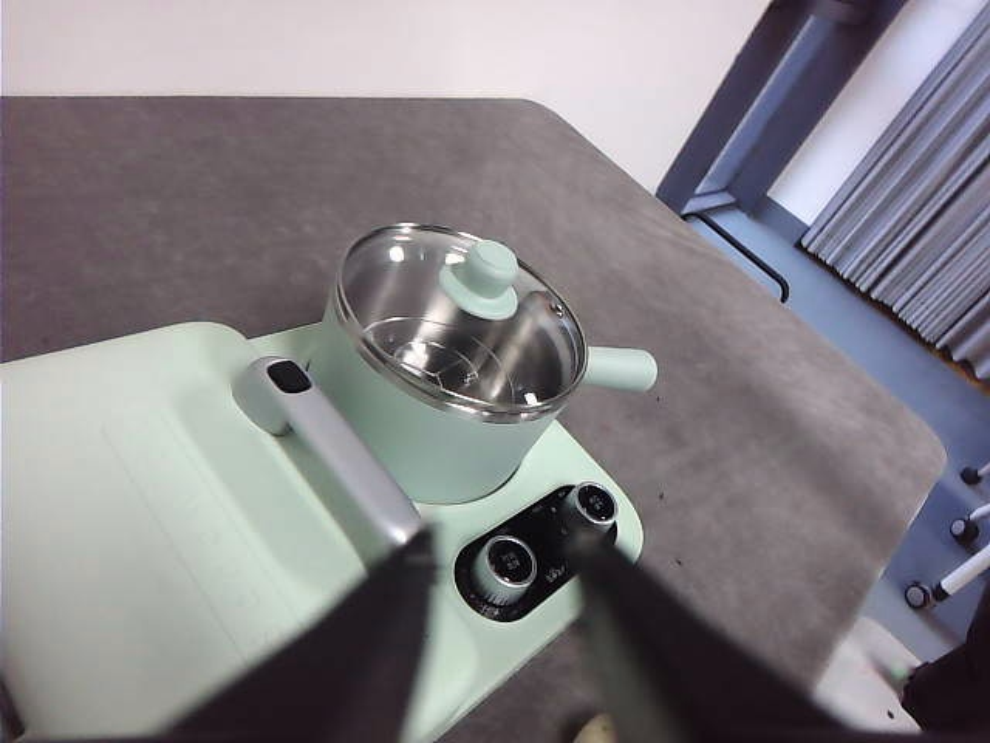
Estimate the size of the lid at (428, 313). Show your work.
Physical size: about 14.9 cm
Edge pixels: (338, 287), (584, 359)
Size in pixels = sqrt((584 - 338)^2 + (359 - 287)^2) = 256 px
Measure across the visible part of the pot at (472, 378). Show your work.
Physical size: about 15.9 cm
Edge pixels: (373, 232), (538, 436)
Size in pixels = sqrt((538 - 373)^2 + (436 - 232)^2) = 262 px
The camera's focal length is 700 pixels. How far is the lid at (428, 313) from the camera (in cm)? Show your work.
Depth = focal length * physical size / size in pixels = 700 * 14.9 / 256 = 40.7 cm
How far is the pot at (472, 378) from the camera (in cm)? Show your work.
Depth = focal length * physical size / size in pixels = 700 * 15.9 / 262 = 42.5 cm
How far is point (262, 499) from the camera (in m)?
0.341
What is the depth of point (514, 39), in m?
1.015
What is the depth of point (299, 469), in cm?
35.6
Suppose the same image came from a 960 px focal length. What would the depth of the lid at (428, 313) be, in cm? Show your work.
Depth = focal length * physical size / size in pixels = 960 * 14.9 / 256 = 55.9 cm
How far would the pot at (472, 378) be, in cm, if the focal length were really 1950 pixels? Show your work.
Depth = focal length * physical size / size in pixels = 1950 * 15.9 / 262 = 118.3 cm
